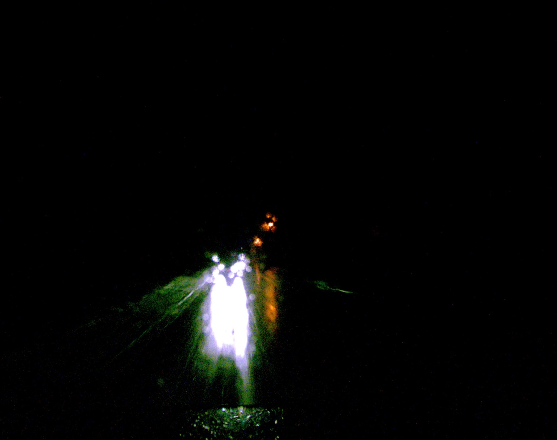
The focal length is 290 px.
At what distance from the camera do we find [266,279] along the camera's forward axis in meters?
20.5

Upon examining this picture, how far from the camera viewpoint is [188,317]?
7.67 meters

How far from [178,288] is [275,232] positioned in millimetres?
38250

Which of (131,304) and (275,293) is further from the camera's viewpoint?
(275,293)

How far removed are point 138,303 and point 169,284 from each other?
578cm

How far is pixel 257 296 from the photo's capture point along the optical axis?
11.9 m

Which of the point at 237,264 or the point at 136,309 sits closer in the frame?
the point at 136,309

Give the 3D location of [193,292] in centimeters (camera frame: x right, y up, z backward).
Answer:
(-386, -328, -1258)

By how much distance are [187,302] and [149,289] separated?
409cm

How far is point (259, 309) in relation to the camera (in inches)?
356

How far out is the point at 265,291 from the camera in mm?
13755

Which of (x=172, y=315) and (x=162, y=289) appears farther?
(x=162, y=289)

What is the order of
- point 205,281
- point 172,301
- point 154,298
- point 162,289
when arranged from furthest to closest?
point 205,281 → point 162,289 → point 154,298 → point 172,301

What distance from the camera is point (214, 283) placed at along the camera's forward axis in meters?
18.0

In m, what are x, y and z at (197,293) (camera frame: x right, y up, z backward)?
(-3.82, -3.44, -13.09)

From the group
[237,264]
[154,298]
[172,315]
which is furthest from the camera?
[237,264]

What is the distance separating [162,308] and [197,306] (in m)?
1.29

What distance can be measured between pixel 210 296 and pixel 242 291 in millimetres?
2169

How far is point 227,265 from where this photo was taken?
82.4 ft

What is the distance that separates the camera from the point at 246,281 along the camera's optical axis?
62.0 feet

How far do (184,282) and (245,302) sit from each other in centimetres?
837

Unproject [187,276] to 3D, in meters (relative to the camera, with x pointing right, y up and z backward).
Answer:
(-6.91, -4.27, -21.21)

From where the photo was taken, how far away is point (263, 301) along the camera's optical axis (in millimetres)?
10796
